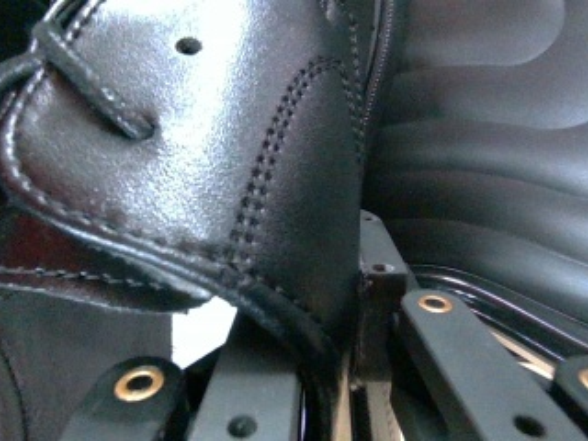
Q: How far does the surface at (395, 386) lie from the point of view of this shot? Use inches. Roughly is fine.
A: 3in
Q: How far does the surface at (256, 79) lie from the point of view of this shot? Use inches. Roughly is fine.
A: 3in
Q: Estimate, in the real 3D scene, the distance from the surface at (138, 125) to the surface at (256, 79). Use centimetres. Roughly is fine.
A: 2cm
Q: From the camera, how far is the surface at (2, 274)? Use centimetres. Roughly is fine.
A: 6cm
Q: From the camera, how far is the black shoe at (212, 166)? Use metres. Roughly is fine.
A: 0.06m
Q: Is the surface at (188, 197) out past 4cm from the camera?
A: yes
